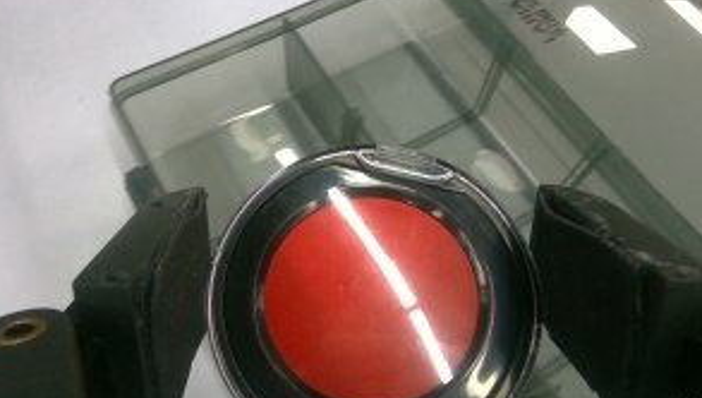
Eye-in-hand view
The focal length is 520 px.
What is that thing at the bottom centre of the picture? It's a round black case with a clear rim and a red disc inside, like a makeup compact.
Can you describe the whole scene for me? Two dark gripper fingers are on either side of a round, shiny item with a red centre. Behind it is a see-through, greenish-grey plastic container with dividers, resting on a pale surface. Bright light reflects off the glossy surfaces.
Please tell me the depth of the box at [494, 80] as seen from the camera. 206 mm.
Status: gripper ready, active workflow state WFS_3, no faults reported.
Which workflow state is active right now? WFS_3
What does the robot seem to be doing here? It seems to be gripping a round item to pick it up from, or place it near, a clear plastic container.
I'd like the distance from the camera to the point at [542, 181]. 204 mm.
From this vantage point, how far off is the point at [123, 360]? 66 mm.
